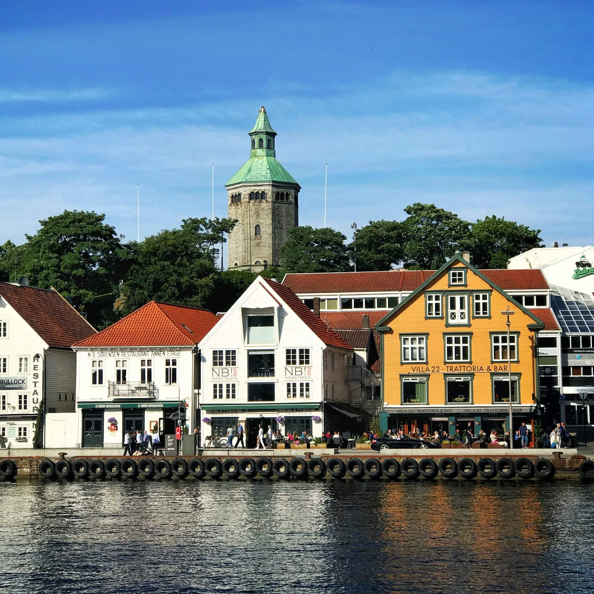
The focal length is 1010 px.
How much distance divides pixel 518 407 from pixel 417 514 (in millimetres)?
28029

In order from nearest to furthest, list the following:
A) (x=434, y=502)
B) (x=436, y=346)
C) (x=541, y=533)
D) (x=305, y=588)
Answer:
(x=305, y=588)
(x=541, y=533)
(x=434, y=502)
(x=436, y=346)

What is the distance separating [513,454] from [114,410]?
31.0m

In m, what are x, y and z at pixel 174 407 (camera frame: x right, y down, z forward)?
(-9.07, 8.16, 74.79)

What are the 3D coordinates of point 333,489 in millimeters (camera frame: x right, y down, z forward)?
(1955, 10353, 54473)

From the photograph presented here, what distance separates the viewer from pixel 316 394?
240 feet

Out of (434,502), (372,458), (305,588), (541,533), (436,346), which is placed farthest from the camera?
(436,346)

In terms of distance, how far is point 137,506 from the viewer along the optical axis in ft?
161

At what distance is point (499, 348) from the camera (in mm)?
72500

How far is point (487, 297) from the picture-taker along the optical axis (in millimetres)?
73124

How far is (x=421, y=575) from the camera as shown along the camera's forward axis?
109 ft

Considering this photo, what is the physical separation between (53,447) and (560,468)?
38191 mm

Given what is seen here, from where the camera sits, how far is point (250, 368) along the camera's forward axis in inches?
2944

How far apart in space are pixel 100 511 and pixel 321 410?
91.1 feet

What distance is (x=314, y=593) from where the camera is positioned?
103ft

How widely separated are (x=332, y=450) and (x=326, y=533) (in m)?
22.6

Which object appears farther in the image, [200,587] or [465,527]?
[465,527]

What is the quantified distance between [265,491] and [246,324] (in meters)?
22.6

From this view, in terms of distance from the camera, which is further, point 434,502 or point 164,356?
point 164,356

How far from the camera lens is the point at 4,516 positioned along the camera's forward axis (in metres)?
46.5

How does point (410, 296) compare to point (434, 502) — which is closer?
point (434, 502)

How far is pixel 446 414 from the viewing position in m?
72.3

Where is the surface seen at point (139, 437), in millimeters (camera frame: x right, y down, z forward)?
(-10374, 9243, 66647)
